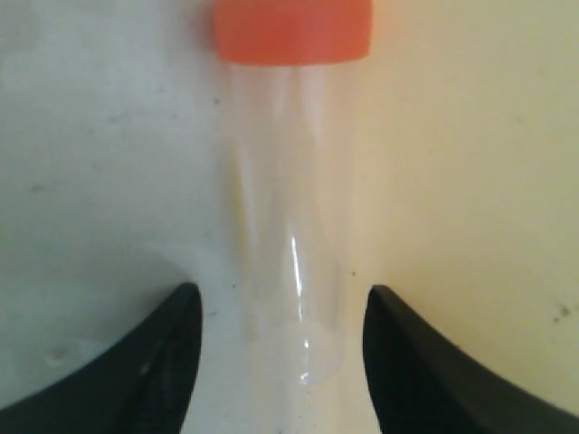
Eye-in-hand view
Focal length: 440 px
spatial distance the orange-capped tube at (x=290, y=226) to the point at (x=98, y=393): 6.5 cm
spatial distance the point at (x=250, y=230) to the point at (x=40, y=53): 6.2 cm
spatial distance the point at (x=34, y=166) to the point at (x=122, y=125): 1.8 cm
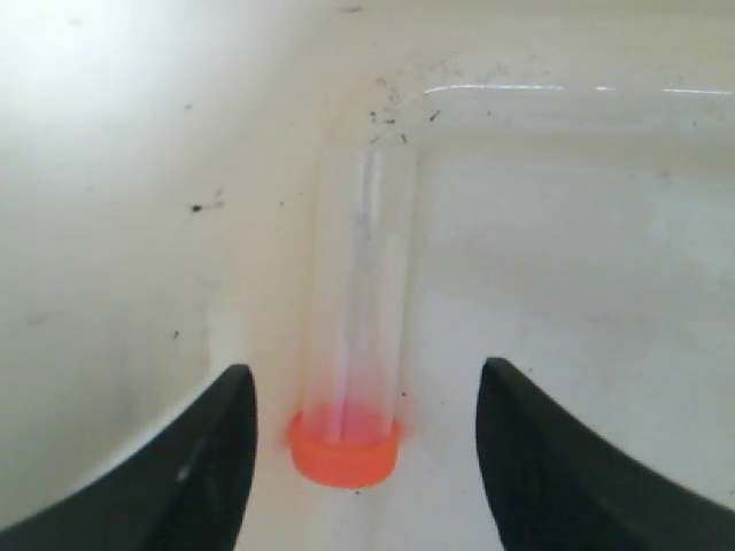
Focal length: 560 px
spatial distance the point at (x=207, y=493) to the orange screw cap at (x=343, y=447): 10.0 cm
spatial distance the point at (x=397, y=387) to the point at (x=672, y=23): 12.7 cm
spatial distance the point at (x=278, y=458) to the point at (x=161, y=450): 12.4 cm
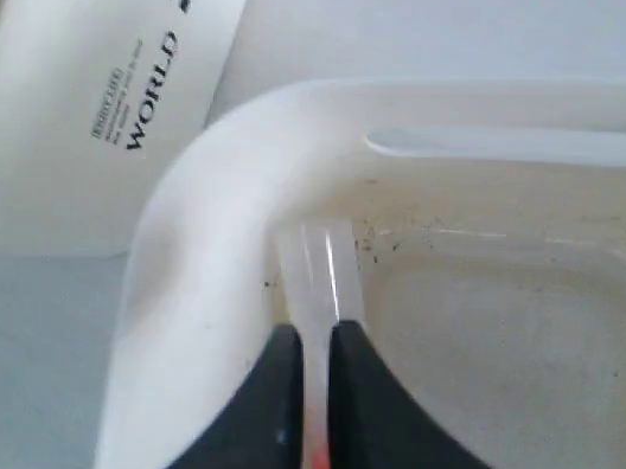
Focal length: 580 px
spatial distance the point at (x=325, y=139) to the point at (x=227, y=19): 15.8 cm
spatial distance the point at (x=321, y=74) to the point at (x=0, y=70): 15.3 cm
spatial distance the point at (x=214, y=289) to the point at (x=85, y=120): 8.9 cm
